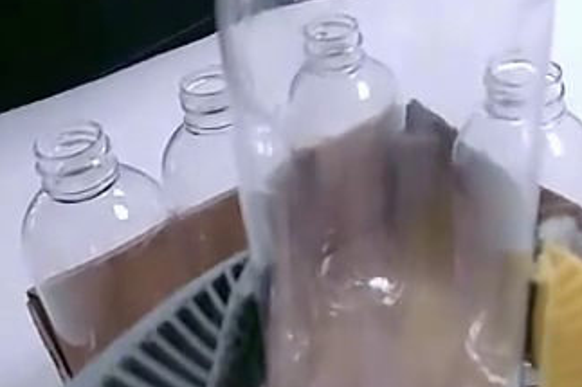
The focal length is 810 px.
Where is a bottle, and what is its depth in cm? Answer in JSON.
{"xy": [96, 207], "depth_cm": 21.8}
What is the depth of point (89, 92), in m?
0.47
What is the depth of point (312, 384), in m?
0.12
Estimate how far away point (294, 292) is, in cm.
12.1
